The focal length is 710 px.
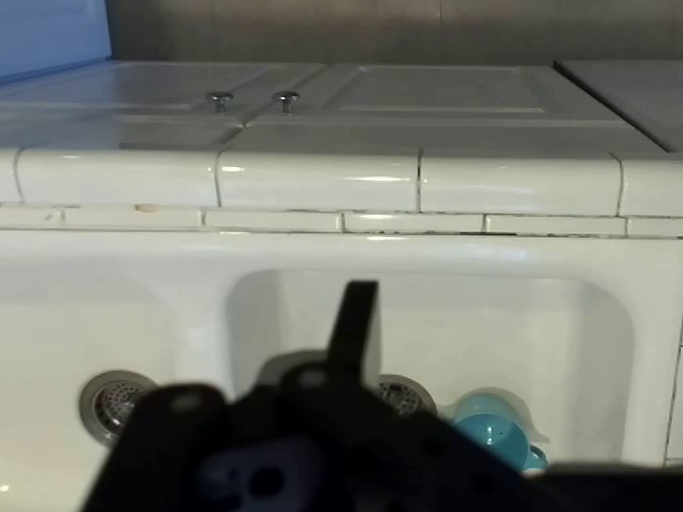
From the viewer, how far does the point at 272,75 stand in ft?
3.767

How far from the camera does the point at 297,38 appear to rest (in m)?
1.347

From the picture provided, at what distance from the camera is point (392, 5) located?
129.9 cm

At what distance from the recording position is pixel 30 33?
110.6 centimetres

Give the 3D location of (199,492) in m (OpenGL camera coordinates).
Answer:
(-0.019, -0.032, -0.101)

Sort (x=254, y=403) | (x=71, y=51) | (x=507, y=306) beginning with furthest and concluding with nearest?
(x=71, y=51) → (x=507, y=306) → (x=254, y=403)

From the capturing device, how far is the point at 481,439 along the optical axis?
79.8 centimetres

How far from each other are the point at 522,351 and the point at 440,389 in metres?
0.107

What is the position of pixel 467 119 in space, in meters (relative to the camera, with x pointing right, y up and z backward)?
(0.131, 0.142, -0.725)

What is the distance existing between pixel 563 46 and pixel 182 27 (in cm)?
71.3

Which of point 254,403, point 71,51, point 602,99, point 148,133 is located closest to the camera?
point 254,403

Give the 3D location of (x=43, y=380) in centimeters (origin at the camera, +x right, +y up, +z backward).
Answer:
(-34.7, -14.6, -90.4)

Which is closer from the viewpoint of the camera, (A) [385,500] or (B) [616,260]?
(A) [385,500]

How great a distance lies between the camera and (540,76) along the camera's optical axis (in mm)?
1174

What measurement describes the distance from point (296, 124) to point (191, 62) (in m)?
0.765

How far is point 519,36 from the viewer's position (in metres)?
1.293

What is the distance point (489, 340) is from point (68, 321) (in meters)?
0.481

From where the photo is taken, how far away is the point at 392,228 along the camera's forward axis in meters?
0.560

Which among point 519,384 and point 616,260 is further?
point 519,384

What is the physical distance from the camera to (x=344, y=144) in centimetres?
59.6

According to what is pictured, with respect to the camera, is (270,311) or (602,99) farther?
(602,99)

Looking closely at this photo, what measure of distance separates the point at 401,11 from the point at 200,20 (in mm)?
373

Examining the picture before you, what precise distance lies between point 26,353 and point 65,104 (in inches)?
11.49
